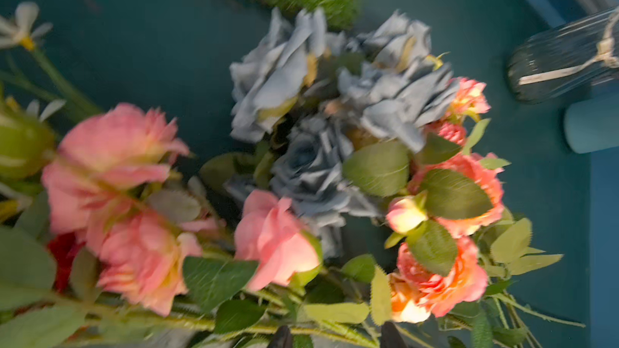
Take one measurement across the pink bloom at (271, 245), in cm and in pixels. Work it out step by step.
True span ≈ 6.1 cm
Edge pixels: (249, 195), (288, 284)
Span in the image = √((288 - 249)² + (284 - 195)²) = 97 px
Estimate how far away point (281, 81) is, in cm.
16.2
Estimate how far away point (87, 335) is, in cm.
13.3
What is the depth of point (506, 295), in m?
0.344
